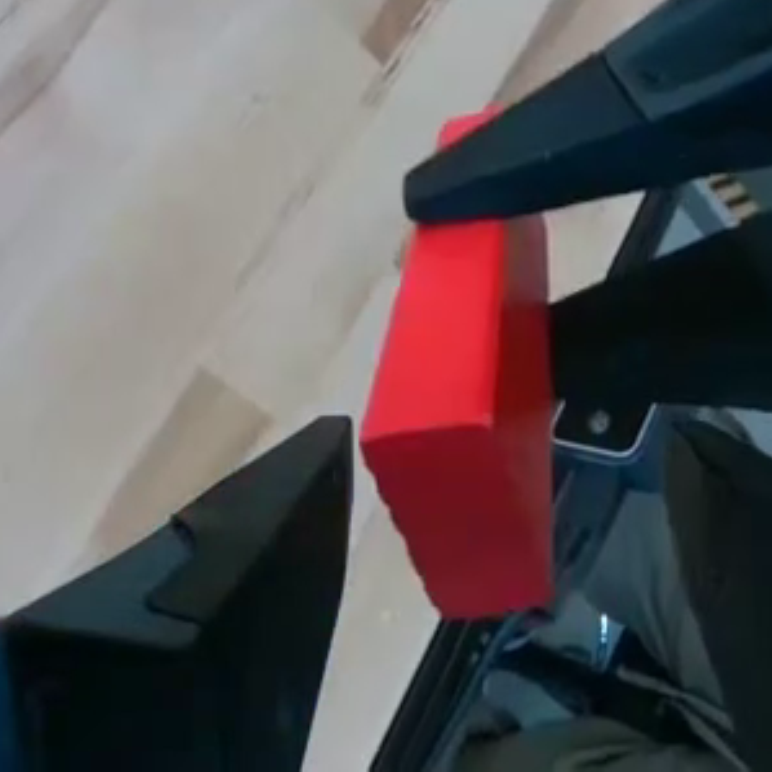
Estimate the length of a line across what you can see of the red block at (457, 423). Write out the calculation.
True span ≈ 5.2 cm
Endpoints: (457, 225), (457, 615)
Apparent span = 615 - 225 = 390 px
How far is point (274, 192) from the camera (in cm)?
28.0
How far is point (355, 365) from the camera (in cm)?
29.8
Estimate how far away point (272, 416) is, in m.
0.277
